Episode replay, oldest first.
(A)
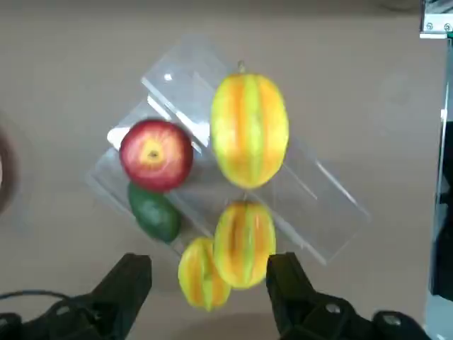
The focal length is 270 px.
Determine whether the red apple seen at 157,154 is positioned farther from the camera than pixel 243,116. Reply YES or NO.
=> YES
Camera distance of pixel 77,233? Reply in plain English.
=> Pixel 77,233 has a depth from the camera of 43.3 centimetres.
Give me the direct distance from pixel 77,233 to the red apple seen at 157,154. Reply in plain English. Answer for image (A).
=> The direct distance between pixel 77,233 and the red apple seen at 157,154 works out to 25.7 centimetres.
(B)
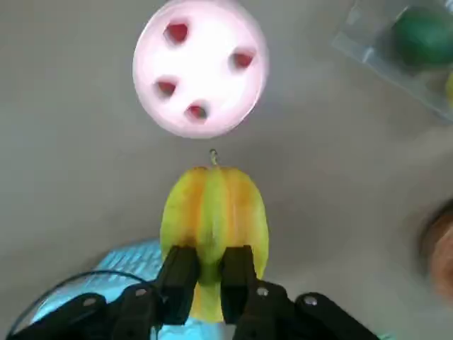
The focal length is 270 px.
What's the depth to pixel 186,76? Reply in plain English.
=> In camera coordinates, pixel 186,76 has a depth of 43.3 centimetres.
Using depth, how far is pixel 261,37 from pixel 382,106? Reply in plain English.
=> The actual distance between pixel 261,37 and pixel 382,106 is close to 23.6 centimetres.
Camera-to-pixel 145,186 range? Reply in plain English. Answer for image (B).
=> The camera sees pixel 145,186 at a depth of 48.9 centimetres.
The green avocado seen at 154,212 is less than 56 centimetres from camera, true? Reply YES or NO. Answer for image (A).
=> YES
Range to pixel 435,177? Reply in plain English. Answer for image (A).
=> Pixel 435,177 is at a depth of 46.9 centimetres.
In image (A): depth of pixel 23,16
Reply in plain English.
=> The range from the camera to pixel 23,16 is 39.2 centimetres.
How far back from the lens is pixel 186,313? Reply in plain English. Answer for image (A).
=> Looking through the camera, pixel 186,313 is about 46.1 centimetres away.
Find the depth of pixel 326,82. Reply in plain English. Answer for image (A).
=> The range from the camera to pixel 326,82 is 43.6 centimetres.
